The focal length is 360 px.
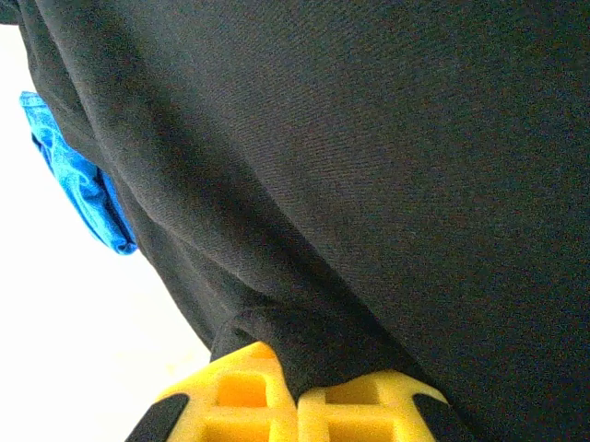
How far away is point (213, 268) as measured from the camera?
11.8cm

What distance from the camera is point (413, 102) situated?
56 mm

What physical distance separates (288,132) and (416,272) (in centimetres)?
3.9

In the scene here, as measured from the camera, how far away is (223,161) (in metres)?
0.099

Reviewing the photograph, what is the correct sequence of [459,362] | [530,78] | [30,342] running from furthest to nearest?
[30,342] → [459,362] → [530,78]

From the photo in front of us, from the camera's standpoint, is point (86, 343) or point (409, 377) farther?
point (86, 343)

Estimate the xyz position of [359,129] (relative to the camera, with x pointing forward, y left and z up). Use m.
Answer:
(0.064, -0.011, 0.016)

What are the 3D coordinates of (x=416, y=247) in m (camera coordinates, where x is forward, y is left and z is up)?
(0.067, -0.022, -0.005)

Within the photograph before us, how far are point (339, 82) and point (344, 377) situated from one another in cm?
5.6

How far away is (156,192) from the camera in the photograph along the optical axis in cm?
10.4

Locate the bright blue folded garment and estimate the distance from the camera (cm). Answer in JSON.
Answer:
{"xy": [78, 184], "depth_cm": 32.0}

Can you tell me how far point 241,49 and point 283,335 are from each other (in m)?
0.063

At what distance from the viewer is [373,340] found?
0.079 m

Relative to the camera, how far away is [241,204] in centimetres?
9.9

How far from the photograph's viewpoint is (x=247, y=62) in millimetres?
76

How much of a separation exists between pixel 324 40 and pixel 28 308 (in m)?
0.611

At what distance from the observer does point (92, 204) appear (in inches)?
12.65

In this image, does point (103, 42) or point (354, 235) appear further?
point (103, 42)
